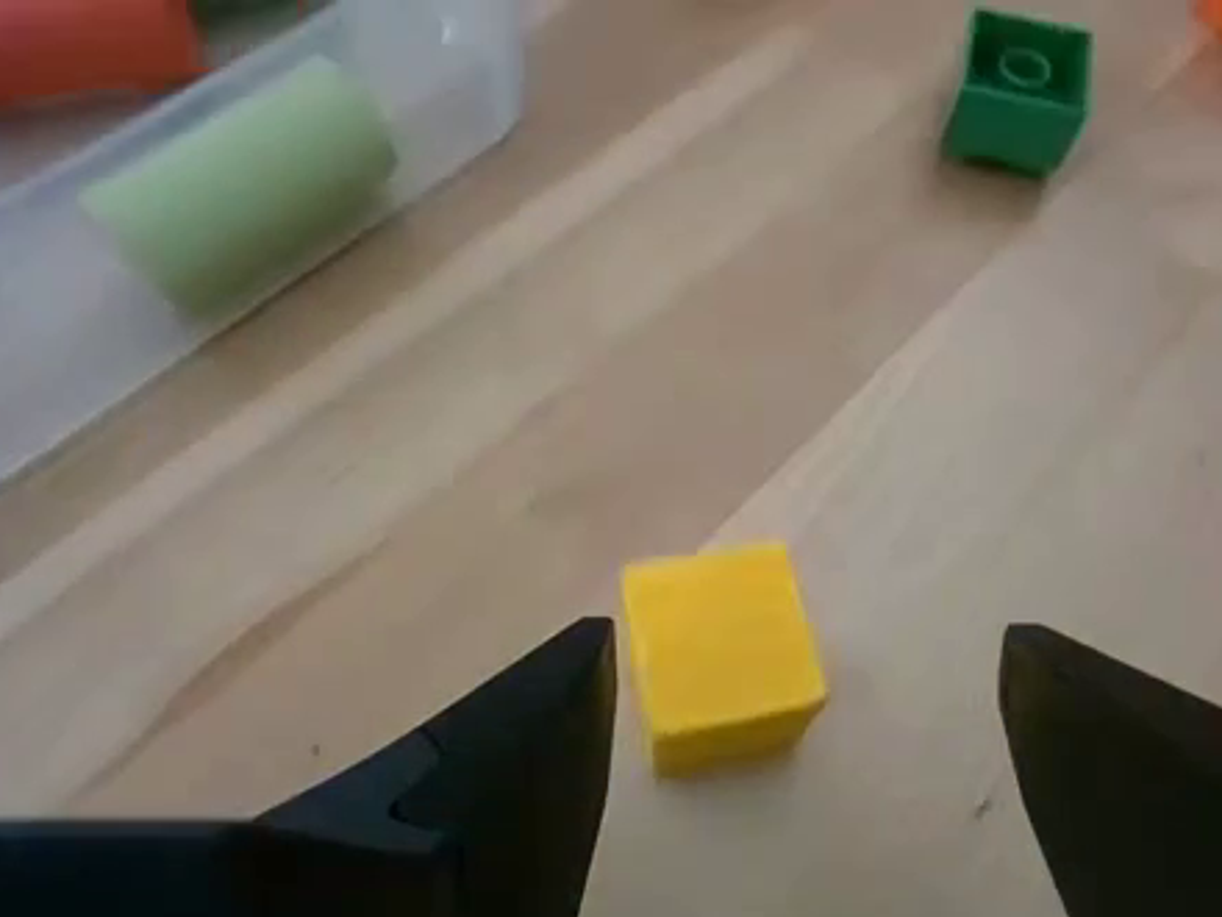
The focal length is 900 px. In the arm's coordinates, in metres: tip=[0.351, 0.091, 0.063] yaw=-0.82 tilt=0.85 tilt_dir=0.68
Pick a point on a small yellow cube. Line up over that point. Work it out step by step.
Small yellow cube: at (717, 654)
Spot straight below the gripper: (742, 763)
Gap right in the picture ≈ -0.005 m
Gap up in the picture ≈ 0.013 m
Picture right, in the arm's axes = (cos(yaw), sin(yaw)) = (cos(-0.82), sin(-0.82)) = (0.682, -0.731)
Picture up, in the arm's axes = (-sin(yaw), cos(yaw)) = (0.731, 0.682)
Move = gap right * picture right + gap up * picture up = -0.005 * (0.682, -0.731) + 0.013 * (0.731, 0.682) = (0.006, 0.013) m
Target = tip + move = (0.351, 0.091) + (0.006, 0.013) = (0.357, 0.104) m
Length of the move = sqrt(0.006^2 + 0.013^2) = 0.014 m
Lined up already (within 0.02 m)? 0.014 < 0.02, so yes
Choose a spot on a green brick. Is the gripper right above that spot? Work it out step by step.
Green brick: at (1023, 93)
Spot straight below the gripper: (742, 763)
Gap right in the picture ≈ 0.074 m
Gap up in the picture ≈ 0.164 m
Picture right, in the arm's axes = (cos(yaw), sin(yaw)) = (cos(-0.82), sin(-0.82)) = (0.682, -0.731)
Picture up, in the arm's axes = (-sin(yaw), cos(yaw)) = (0.731, 0.682)
Move = gap right * picture right + gap up * picture up = 0.074 * (0.682, -0.731) + 0.164 * (0.731, 0.682) = (0.170, 0.058) m
Target = tip + move = (0.351, 0.091) + (0.170, 0.058) = (0.521, 0.149) m
Length of the move = sqrt(0.170^2 + 0.058^2) = 0.180 m
Lined up (within 0.02 m)? 0.180 >= 0.02, so no
